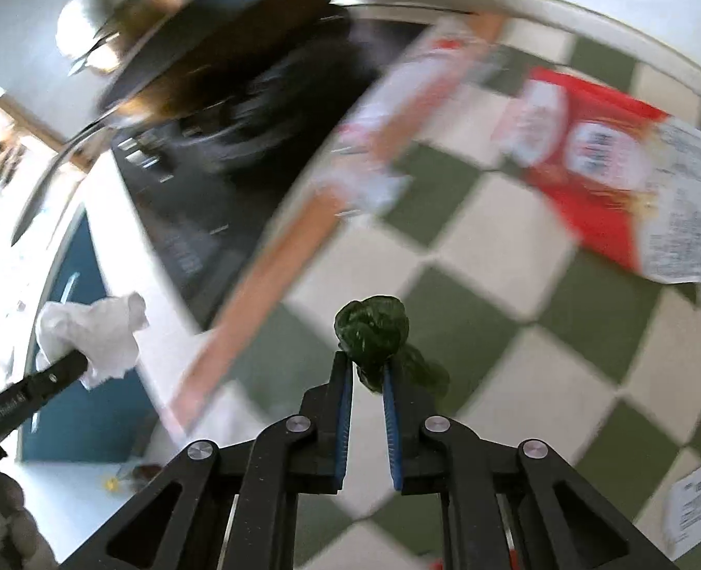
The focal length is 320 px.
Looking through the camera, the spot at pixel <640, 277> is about 0.152 m away.
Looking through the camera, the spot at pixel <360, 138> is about 0.265 m away.
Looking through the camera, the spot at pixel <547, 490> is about 0.049 m away.
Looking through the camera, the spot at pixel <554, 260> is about 0.180 m away.
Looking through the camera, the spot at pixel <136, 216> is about 0.400 m away.
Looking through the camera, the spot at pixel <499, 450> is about 0.068 m away.
